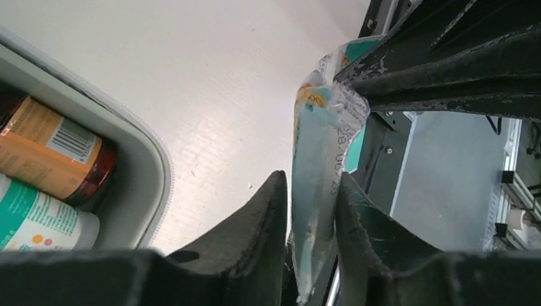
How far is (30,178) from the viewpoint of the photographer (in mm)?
241

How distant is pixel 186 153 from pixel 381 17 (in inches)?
13.74

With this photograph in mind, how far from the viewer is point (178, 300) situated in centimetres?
3.9

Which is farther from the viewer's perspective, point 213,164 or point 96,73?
point 213,164

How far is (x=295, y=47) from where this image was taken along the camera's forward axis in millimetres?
429

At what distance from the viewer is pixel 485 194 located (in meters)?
0.756

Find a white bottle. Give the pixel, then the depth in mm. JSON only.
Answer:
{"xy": [10, 217], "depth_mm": 227}

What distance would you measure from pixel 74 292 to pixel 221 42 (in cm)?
35.4

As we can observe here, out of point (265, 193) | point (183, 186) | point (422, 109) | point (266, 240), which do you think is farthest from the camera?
point (183, 186)

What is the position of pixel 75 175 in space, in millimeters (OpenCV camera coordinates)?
(-113, 12, 246)

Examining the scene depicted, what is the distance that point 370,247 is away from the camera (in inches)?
3.00

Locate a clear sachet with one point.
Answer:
[320, 138]

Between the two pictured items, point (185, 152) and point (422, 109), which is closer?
point (422, 109)

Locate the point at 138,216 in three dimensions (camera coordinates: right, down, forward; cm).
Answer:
(-7.8, 3.7, 24.9)

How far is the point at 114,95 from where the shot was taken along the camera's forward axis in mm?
310

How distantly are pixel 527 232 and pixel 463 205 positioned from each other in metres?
0.378

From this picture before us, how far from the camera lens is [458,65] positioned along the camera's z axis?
0.393ft

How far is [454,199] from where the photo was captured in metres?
0.665

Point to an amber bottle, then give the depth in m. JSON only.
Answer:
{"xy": [33, 148], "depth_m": 0.233}

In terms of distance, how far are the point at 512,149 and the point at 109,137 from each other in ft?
2.983
